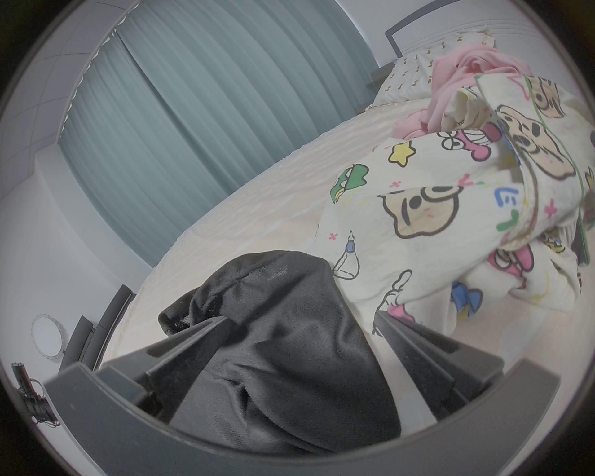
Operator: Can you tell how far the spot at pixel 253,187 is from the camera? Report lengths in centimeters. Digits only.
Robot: 64.6
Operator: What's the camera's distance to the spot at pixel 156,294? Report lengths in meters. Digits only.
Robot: 0.394
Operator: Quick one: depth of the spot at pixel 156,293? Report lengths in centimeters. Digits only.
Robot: 39.9
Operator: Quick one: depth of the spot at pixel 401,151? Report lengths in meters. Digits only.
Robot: 0.096
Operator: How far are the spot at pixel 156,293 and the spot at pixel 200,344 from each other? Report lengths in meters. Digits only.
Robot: 0.545
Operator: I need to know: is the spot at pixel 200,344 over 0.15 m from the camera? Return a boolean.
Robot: False
